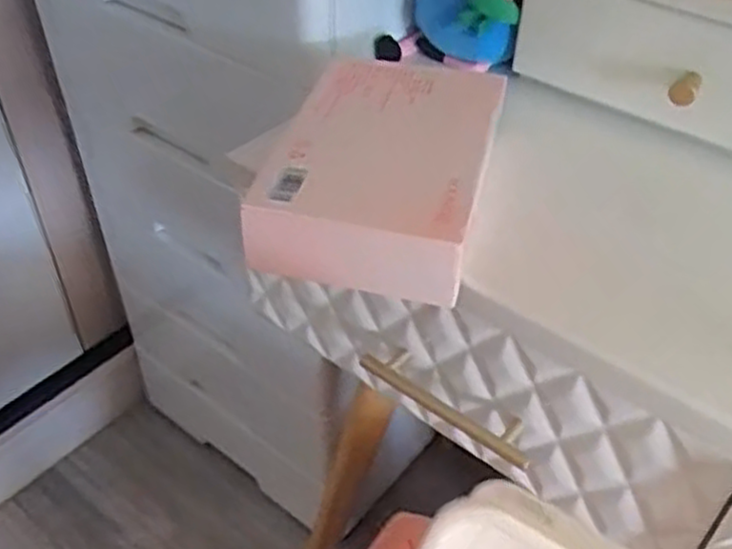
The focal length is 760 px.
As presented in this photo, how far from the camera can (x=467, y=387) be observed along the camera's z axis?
1.731 ft

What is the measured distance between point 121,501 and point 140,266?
401 mm

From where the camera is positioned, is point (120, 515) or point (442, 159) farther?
point (120, 515)

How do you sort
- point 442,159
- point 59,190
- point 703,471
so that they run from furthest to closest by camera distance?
point 59,190
point 442,159
point 703,471

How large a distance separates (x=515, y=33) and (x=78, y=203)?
2.579 feet

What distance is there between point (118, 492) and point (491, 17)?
95.1 cm

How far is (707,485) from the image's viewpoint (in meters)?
0.424

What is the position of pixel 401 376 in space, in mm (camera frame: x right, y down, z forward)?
(26, 73, 542)

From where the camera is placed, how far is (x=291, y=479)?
118.4cm

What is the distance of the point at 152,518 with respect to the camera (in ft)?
3.916

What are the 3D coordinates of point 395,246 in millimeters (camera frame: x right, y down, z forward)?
(16, -16, 425)

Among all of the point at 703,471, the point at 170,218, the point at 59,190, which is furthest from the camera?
the point at 59,190

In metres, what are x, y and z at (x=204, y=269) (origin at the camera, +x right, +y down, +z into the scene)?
(-0.225, -0.007, 1.052)

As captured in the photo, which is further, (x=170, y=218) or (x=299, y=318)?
(x=170, y=218)

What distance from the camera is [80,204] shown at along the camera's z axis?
3.834 feet

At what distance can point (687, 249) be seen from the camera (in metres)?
0.579

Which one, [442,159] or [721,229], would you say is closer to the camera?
[442,159]

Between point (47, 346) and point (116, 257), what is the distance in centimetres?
24.3

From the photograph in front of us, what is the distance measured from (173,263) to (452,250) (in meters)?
0.710

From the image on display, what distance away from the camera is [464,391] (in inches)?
20.84

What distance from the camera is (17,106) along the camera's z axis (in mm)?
964

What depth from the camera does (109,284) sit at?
1.292 meters

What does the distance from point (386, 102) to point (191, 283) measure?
0.642m
